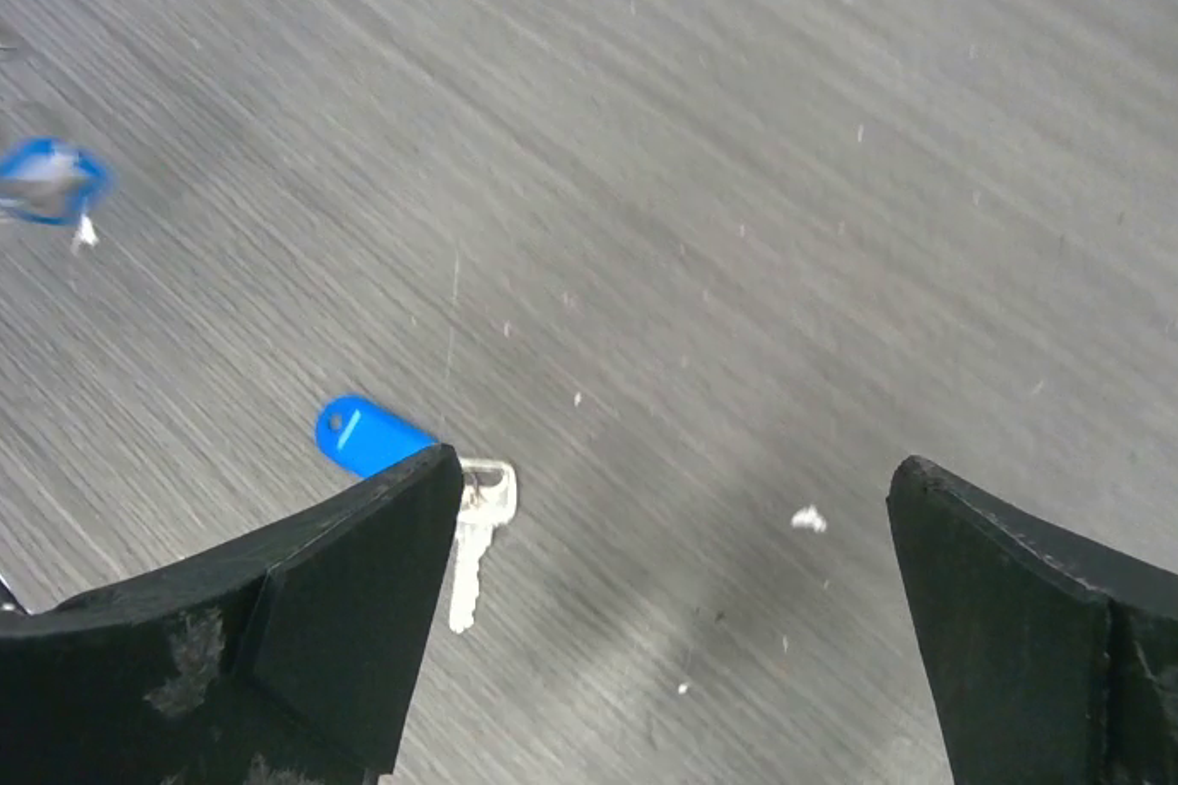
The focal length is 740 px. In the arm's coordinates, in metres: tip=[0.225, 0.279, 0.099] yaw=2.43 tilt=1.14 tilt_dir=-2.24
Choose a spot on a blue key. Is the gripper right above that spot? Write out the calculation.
Blue key: at (370, 438)
Where the gripper would land: (698, 512)
Gap right in the image ~ -0.107 m
Gap up in the image ~ 0.024 m
Image right, in the arm's axes = (cos(yaw), sin(yaw)) = (cos(2.43), sin(2.43)) = (-0.757, 0.653)
Image up, in the arm's axes = (-sin(yaw), cos(yaw)) = (-0.653, -0.757)
Move = gap right * image right + gap up * image up = -0.107 * (-0.757, 0.653) + 0.024 * (-0.653, -0.757) = (0.065, -0.088) m
Goal = tip + move = (0.225, 0.279) + (0.065, -0.088) = (0.290, 0.191) m
Distance to move = sqrt(0.065**2 + (-0.088)**2) = 0.109 m
Lined up (within 0.02 m)? 0.109 >= 0.02, so no
